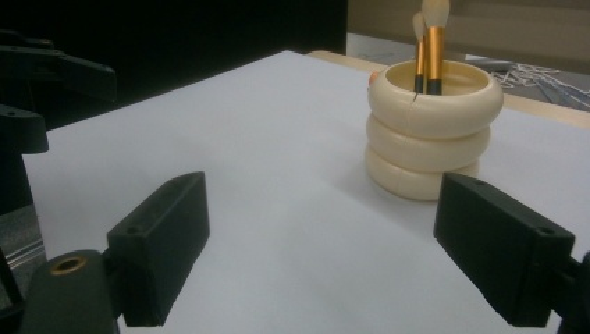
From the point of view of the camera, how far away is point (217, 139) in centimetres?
38.2

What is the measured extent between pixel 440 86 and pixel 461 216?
8.22 inches

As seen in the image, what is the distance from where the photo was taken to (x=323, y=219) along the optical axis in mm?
265

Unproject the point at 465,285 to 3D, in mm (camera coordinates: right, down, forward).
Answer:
(118, 81, 206)

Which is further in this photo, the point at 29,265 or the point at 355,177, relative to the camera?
the point at 29,265

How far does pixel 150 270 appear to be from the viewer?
64mm

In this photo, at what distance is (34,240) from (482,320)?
160.1 cm

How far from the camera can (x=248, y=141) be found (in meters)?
0.375

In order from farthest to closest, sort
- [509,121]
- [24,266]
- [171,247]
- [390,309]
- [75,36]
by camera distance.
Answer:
[24,266], [75,36], [509,121], [390,309], [171,247]

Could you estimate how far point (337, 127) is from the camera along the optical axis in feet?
1.266

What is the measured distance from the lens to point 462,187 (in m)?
0.085

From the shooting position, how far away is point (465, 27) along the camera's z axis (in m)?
1.462

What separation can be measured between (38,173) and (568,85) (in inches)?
102.16

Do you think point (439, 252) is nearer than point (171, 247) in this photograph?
No

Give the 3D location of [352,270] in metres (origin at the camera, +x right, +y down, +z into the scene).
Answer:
(0.043, 0.075, 0.222)

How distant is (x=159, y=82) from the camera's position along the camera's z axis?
71.9 centimetres

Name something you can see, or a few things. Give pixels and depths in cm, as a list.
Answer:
- holder (430,125): 21.8 cm

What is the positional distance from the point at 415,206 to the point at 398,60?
7.788ft
